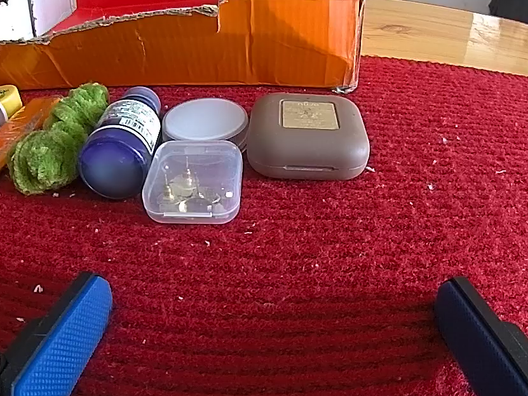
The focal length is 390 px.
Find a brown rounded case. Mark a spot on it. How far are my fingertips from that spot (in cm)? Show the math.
Where the fingertips would meet: pixel (275, 276), depth ~ 12.9 cm
Brown rounded case: pixel (307, 138), depth ~ 14.8 cm
Forward = object depth - fingertip depth = 14.8 - 12.9 = 1.9 cm
Right of the fingertips ~ 1.3 cm
Down from the fingertips ~ -4.8 cm
Distance = sqrt(forward**2 + right**2 + down**2) = sqrt(1.9**2 + 1.3**2 + (-4.8)**2) = 5.3 cm
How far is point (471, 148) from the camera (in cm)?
17.8
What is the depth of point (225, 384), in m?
0.089
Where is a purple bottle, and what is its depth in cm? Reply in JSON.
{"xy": [123, 144], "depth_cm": 13.3}
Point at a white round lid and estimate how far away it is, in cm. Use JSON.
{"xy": [206, 122], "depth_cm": 16.7}
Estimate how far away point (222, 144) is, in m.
0.145
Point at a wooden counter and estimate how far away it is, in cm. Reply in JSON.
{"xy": [498, 30], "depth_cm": 39.8}
